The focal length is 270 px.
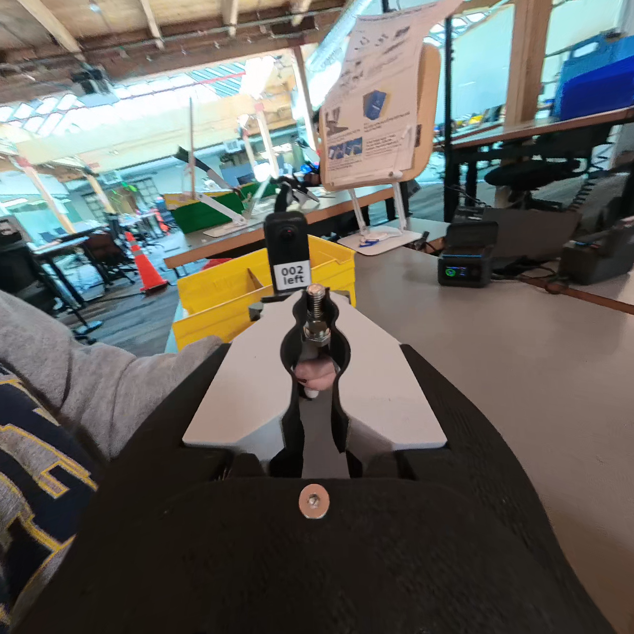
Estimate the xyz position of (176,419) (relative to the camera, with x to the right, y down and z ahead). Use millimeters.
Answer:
(-37, 27, 70)

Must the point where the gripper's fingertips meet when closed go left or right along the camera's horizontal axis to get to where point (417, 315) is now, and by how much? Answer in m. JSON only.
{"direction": "right", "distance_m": 0.153}

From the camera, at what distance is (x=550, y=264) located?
431 millimetres

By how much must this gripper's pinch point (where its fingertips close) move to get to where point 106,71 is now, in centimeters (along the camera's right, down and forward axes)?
(-336.2, -391.4, 410.2)

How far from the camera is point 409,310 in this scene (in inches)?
16.54

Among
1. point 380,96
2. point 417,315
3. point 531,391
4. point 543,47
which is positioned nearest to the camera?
point 531,391

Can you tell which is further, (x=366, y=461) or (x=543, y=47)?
(x=543, y=47)

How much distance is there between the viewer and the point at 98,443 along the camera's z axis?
27.4 centimetres

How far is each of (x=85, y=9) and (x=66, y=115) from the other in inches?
81.44

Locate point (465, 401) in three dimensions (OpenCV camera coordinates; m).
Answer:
(0.042, 0.023, 0.074)

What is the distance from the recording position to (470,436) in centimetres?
6.5

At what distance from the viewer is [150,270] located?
3.329 metres

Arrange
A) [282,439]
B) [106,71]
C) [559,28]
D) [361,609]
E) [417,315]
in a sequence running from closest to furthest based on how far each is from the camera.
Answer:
[361,609]
[282,439]
[417,315]
[559,28]
[106,71]

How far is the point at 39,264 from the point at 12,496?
291.4 centimetres

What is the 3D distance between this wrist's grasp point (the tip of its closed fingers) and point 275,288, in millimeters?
156

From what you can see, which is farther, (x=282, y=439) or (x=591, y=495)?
(x=591, y=495)

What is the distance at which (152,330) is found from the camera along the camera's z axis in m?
2.332

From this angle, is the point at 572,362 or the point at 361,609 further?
the point at 572,362

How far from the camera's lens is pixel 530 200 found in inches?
84.46

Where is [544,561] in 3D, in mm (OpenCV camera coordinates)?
(39, 42, 46)

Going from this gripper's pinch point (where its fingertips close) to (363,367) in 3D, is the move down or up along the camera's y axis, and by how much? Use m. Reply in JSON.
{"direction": "down", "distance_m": 0.030}

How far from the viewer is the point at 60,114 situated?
4.823 m

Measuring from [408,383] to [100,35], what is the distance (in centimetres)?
672.0

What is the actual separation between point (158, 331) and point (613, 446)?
2.629 m

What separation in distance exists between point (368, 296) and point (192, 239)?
69.7cm

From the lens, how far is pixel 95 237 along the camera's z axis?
379.8cm

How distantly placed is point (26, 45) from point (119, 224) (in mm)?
2551
